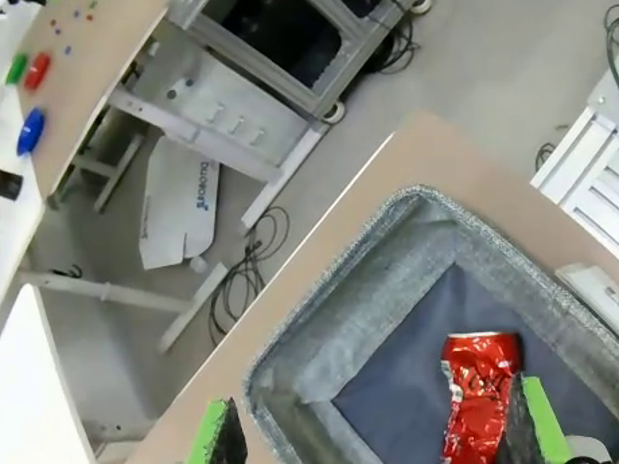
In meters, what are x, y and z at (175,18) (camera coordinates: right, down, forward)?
(-0.320, -0.531, 1.092)

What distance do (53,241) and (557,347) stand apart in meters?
2.463

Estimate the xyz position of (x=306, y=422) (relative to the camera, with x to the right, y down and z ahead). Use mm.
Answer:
(-2, 163, 395)

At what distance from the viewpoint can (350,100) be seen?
1.531 metres

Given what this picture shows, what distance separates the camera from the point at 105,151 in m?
2.315

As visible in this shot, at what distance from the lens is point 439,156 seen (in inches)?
16.70

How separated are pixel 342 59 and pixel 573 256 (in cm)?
124.7

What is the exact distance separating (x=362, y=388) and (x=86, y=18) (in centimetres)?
134.9

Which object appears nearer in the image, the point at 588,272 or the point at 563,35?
the point at 588,272

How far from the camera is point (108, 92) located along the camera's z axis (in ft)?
3.377

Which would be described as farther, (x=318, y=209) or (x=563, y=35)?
(x=318, y=209)

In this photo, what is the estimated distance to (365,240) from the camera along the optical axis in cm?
35.0

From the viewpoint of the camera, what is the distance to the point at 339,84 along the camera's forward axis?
1464mm

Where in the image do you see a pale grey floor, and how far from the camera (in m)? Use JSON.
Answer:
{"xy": [498, 23], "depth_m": 1.291}

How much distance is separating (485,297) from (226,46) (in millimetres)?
1067

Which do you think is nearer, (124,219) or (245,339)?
(245,339)

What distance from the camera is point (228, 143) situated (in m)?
1.433

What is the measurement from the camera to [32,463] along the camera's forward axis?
2.291ft
